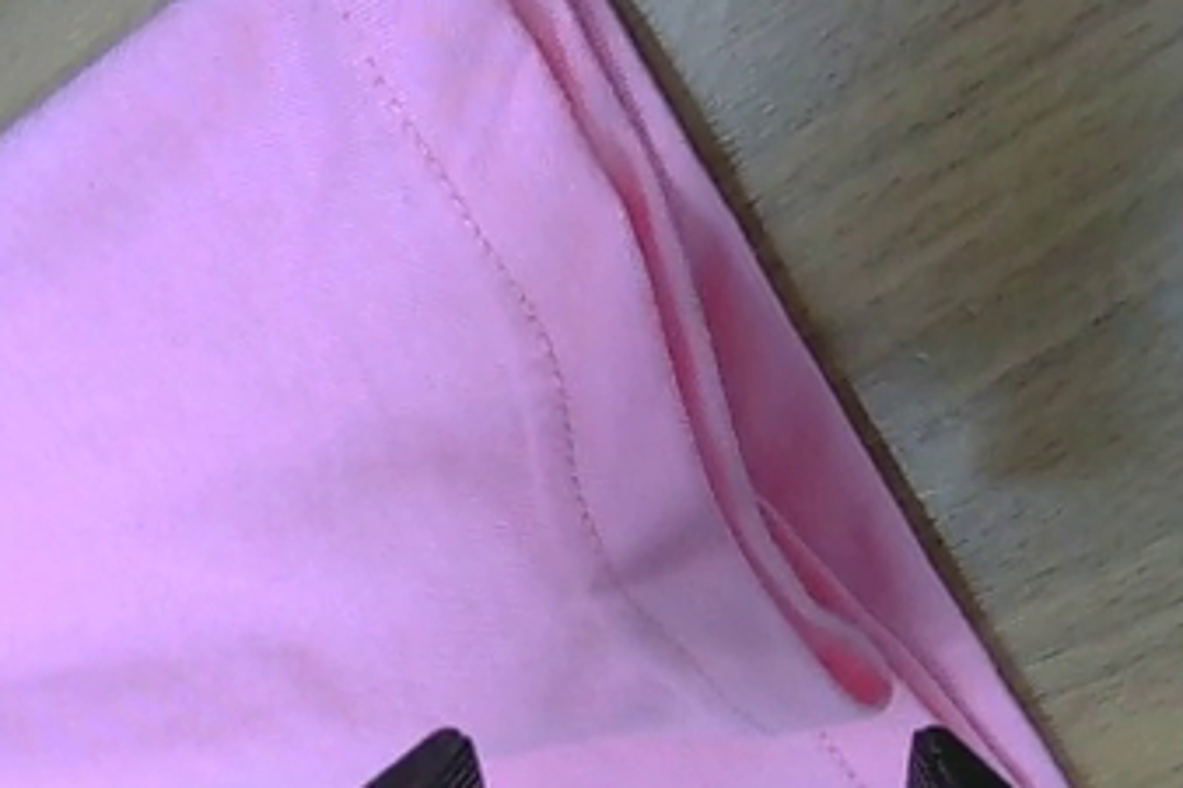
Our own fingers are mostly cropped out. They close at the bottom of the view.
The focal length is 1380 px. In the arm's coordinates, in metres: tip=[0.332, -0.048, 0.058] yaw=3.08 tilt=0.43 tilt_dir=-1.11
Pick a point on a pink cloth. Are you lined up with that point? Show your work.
Pink cloth: pixel (337, 394)
Spot straight below the gripper: (745, 621)
Error right in the picture ≈ -0.058 m
Error up in the picture ≈ 0.022 m
Picture right, in the arm's axes = (cos(yaw), sin(yaw)) = (cos(3.08), sin(3.08)) = (-0.998, 0.062)
Picture up, in the arm's axes = (-sin(yaw), cos(yaw)) = (-0.062, -0.998)
Move = error right × picture right + error up × picture up = -0.058 × (-0.998, 0.062) + 0.022 × (-0.062, -0.998) = (0.057, -0.026) m
Target = tip + move = (0.332, -0.048) + (0.057, -0.026) = (0.389, -0.074) m
Length of the move = √(0.057² + (-0.026)²) = 0.063 m
Lined up (within 0.02 m)? 0.063 ≥ 0.02, so no
